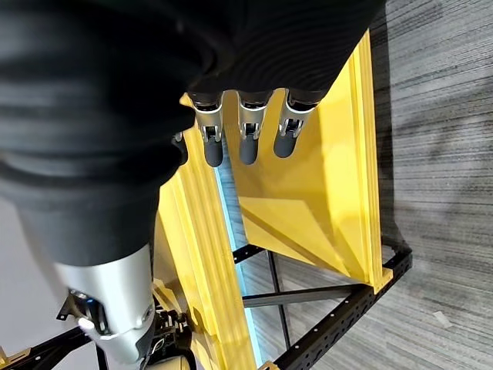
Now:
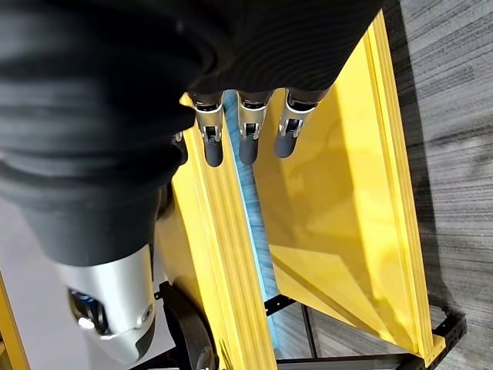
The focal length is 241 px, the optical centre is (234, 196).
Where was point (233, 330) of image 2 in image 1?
[198, 256]
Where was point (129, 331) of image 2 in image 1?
on the gripper
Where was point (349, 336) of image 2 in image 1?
[310, 278]
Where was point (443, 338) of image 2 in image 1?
[391, 270]
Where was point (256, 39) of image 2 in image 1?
on the gripper
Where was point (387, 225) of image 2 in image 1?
[349, 167]
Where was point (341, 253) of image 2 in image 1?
[306, 200]
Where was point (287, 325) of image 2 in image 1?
[255, 274]
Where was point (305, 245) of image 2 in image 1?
[273, 194]
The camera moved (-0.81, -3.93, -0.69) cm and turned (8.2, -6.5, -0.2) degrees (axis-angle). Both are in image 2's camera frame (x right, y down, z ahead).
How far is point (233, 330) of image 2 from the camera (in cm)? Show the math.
Same point in image 1: (198, 256)
Lens distortion: small
Corrected for the turn = (198, 256) rotated by (-8.2, 6.5, 0.2) degrees = (224, 293)
Parallax in y = 293 − 330 = -37 px
Pixels from centre = 293 − 196 = 97 px
Depth = (focal length × move down − pixels from centre × move ahead) ÷ parallax = (241 × (-3.93) − 97 × (-0.69)) ÷ (-37) = (-947.13 − (-66.93)) ÷ (-37) = -880.2 ÷ (-37) = 23.8 cm
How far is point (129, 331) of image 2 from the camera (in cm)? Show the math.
Same point in image 1: it moves with the camera, so can't triangulate
Depth by eye ≈ 8.0 cm
